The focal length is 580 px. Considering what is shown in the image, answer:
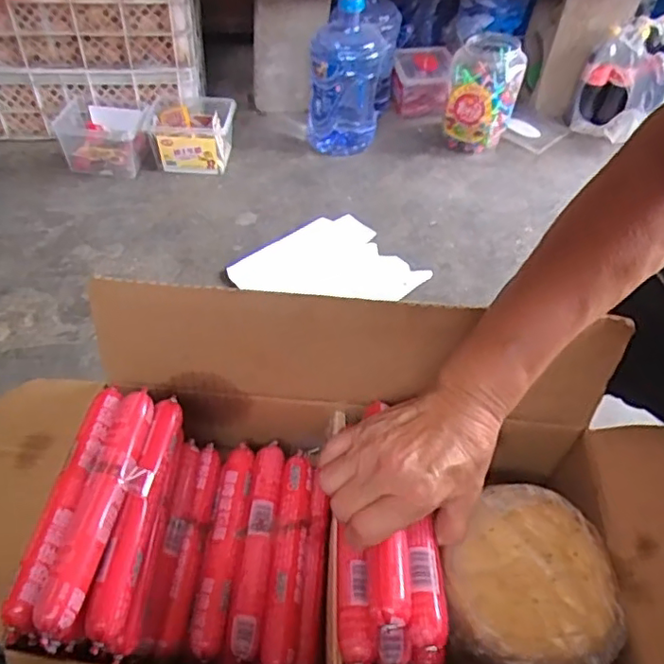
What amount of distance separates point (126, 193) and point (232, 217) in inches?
9.11

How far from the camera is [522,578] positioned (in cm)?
41.8

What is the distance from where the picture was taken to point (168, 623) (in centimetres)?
42.4

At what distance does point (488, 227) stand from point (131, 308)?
0.970 meters

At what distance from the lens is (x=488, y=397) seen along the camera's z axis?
37.6 centimetres

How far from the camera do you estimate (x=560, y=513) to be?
444 mm

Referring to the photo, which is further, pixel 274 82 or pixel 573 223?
pixel 274 82

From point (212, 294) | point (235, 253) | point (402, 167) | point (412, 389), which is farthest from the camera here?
point (402, 167)

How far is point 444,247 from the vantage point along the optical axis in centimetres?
118.7

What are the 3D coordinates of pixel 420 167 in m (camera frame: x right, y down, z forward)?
(0.201, -0.380, 1.370)

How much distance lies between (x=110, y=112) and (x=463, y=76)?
2.591 ft

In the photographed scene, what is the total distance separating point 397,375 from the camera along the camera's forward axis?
0.458 metres

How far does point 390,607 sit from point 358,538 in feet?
0.137

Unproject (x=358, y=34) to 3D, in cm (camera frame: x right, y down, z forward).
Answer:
(5.2, -62.3, 122.7)

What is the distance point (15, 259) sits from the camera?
3.390 ft

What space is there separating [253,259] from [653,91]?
933mm

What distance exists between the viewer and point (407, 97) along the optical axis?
1.467 metres

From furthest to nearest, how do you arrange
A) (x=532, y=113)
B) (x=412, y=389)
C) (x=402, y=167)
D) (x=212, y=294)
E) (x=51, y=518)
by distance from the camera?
(x=532, y=113)
(x=402, y=167)
(x=412, y=389)
(x=212, y=294)
(x=51, y=518)

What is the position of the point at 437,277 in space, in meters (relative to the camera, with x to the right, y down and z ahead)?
(0.194, -0.102, 1.108)

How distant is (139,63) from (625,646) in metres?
1.248

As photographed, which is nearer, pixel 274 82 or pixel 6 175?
pixel 6 175

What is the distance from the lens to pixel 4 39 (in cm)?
111.8
